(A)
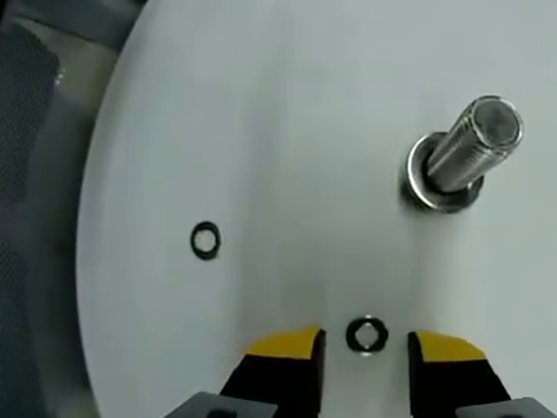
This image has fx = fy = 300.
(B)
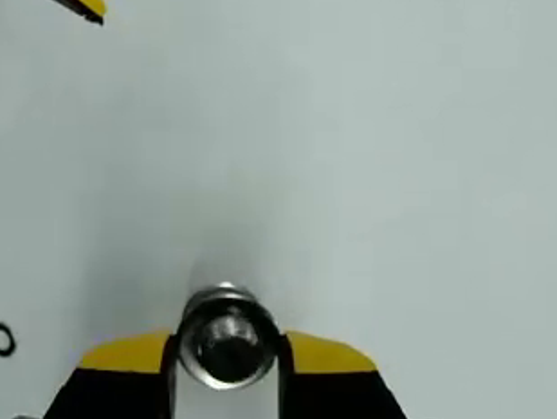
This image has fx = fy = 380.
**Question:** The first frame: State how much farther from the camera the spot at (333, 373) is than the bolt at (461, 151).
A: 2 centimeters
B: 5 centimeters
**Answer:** B

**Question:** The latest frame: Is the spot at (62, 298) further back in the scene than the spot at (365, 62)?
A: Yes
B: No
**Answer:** B

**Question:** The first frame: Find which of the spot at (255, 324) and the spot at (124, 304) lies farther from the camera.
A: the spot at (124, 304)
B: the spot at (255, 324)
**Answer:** A

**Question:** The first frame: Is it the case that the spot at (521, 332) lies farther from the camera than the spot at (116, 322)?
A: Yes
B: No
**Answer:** B

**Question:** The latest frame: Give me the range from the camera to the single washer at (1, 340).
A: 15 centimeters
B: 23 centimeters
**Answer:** A

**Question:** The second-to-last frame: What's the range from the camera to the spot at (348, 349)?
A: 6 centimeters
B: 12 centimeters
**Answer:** B

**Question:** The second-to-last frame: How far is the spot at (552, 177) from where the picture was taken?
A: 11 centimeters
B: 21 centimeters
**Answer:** A

